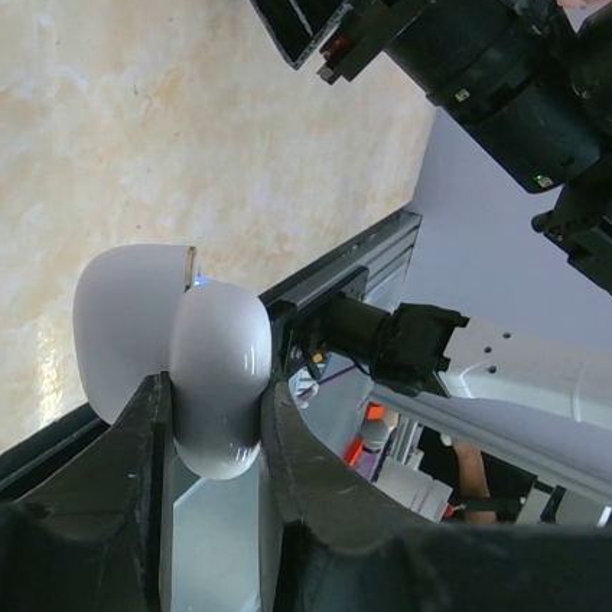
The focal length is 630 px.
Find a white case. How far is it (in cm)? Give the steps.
Location: (162, 338)
Opposite edges: (98, 413), (145, 244)
Apparent span = sqrt((145 - 98)**2 + (413 - 244)**2) = 175 px
Real span ~ 4.3 cm
Depth = focal length * real span / apparent span = 630 * 4.3 / 175 = 15.5 cm
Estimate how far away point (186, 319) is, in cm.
13.1
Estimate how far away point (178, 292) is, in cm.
14.4
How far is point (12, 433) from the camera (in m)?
0.329
